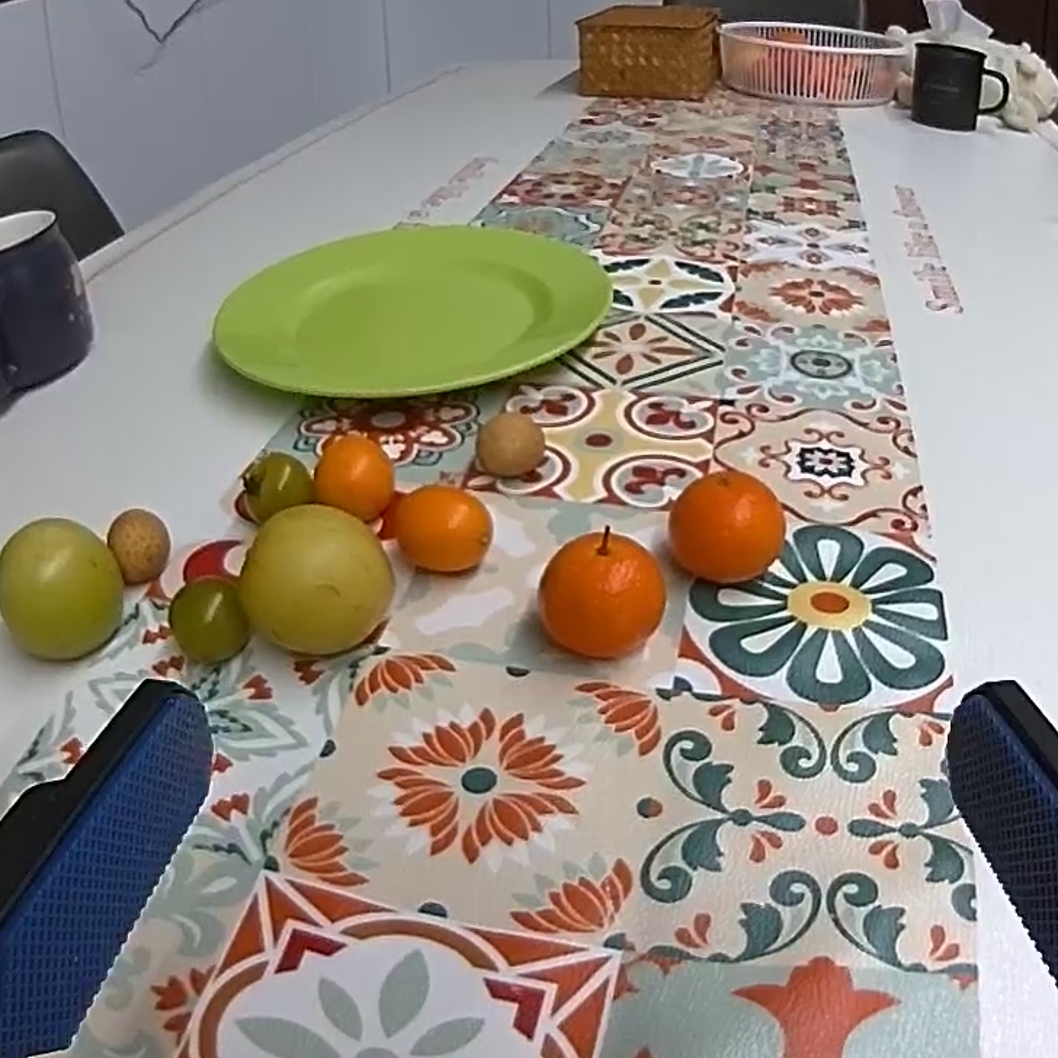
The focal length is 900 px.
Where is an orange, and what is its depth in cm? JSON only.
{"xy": [603, 583], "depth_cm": 27.3}
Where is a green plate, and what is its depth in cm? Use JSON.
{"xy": [409, 307], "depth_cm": 51.3}
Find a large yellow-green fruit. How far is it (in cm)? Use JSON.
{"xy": [54, 570], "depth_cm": 26.4}
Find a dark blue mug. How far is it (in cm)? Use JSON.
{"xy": [13, 281], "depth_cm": 41.8}
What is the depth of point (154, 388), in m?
0.446
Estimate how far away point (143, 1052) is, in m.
0.161
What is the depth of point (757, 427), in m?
0.403
